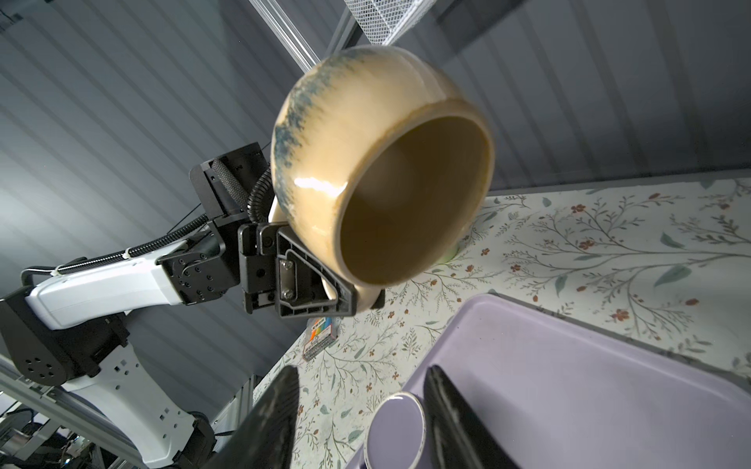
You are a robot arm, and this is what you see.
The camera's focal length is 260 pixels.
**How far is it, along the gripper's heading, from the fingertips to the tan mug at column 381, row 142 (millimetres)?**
25 millimetres

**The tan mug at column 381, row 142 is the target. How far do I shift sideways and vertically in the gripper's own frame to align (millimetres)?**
Right by 8 millimetres, then up by 73 millimetres

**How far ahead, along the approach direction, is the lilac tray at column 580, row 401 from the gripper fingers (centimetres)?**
8.5 centimetres

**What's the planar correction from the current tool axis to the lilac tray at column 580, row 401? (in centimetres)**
Right by 20.3 centimetres, then down by 15.5 centimetres

